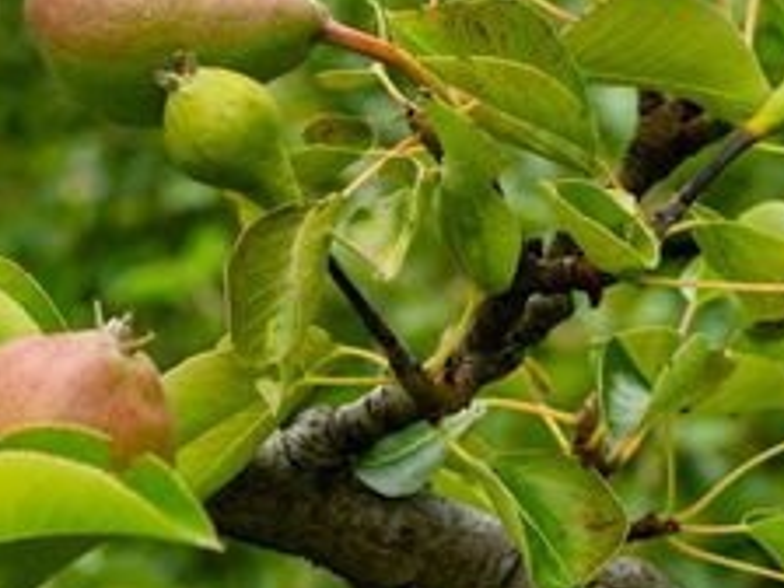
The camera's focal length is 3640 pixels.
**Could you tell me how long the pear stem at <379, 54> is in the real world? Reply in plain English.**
Somewhere around 2.4 cm.

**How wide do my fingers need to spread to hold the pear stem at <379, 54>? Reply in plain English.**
It's about 0.4 cm across.

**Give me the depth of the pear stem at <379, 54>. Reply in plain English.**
Somewhere near 66.9 cm.

